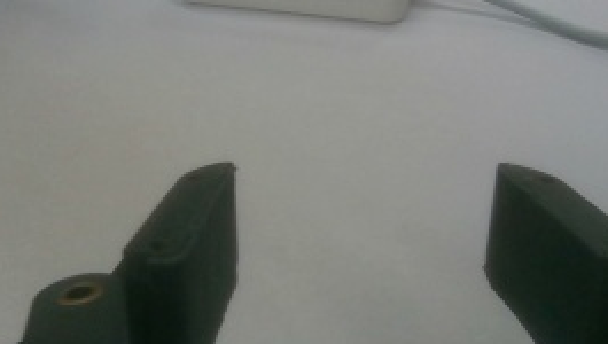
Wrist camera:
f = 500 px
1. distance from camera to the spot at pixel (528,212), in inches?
3.3 inches
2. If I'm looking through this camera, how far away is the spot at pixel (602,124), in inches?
9.8 inches
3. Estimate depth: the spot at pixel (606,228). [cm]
7.3 centimetres
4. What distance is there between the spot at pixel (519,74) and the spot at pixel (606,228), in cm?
23.4 centimetres
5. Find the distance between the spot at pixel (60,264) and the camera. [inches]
8.5 inches
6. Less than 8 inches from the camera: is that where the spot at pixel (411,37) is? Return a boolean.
false
